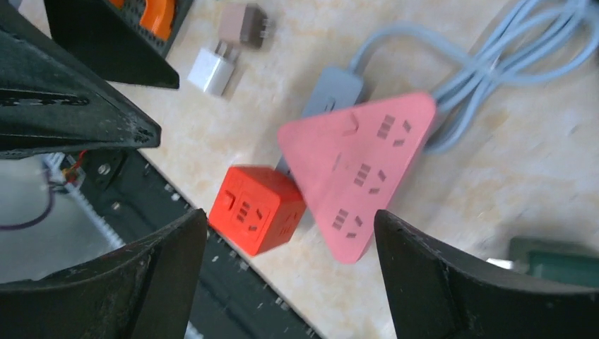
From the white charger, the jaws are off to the right as seen in the photo.
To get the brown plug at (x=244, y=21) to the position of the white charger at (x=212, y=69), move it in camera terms 3.9 centimetres to the left, 4.6 centimetres down and 1.7 centimetres forward.
